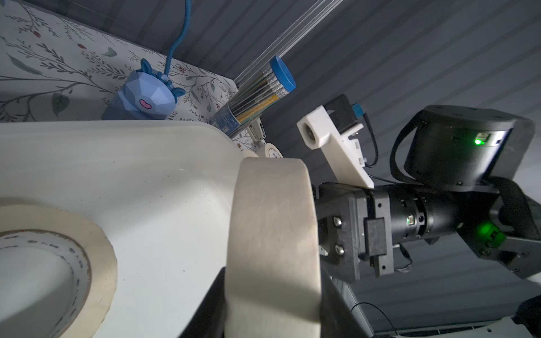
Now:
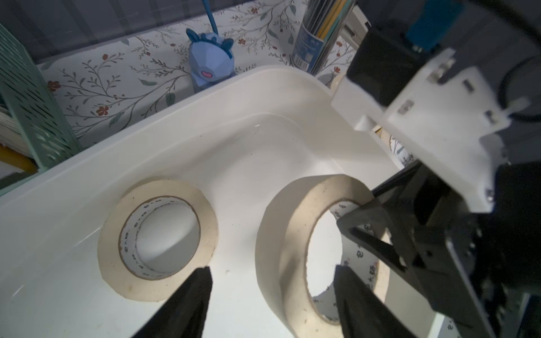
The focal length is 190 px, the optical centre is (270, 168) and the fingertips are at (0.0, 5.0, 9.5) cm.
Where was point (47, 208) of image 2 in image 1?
out of view
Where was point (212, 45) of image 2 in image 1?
[164, 85]
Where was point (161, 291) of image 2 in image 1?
out of view
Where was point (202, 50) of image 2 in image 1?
[152, 84]
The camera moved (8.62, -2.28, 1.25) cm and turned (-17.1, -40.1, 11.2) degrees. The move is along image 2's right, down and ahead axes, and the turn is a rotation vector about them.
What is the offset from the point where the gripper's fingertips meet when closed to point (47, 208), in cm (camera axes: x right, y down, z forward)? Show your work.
In image 1: out of view, so can't triangulate
Depth ≈ 16.8 cm
Right of the camera ≈ -19.8 cm
Down from the camera ≈ 3.3 cm
Offset = (right, down, depth) − fingertips = (-19.8, 3.3, 16.8) − (0.0, 5.0, 9.5) = (-19.8, -1.7, 7.3) cm
Is that point where the fingertips would close? no
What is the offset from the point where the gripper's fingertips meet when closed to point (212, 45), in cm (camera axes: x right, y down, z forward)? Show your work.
In image 1: (164, 85)
Lens distortion: small
Without the rotation = (164, 85) rotated by (17.1, 40.1, -11.2) degrees = (282, 35)
Shift in x = 282 − 212 = 70 px
Pixels from centre = 282 − 270 = 12 px
Depth = (focal length × move right − pixels from centre × move ahead) / shift = (190 × 8.62 − 12 × 1.25) / 70 = (1637.8 − 15) / 70 = 1622.8 / 70 = 23.2 cm
Right of the camera ≈ -7.0 cm
Down from the camera ≈ -14.1 cm
Offset = (right, down, depth) − fingertips = (-7.0, -14.1, 23.2) − (0.0, 5.0, 9.5) = (-7.0, -19.1, 13.7) cm
Is that point where the fingertips would close? no
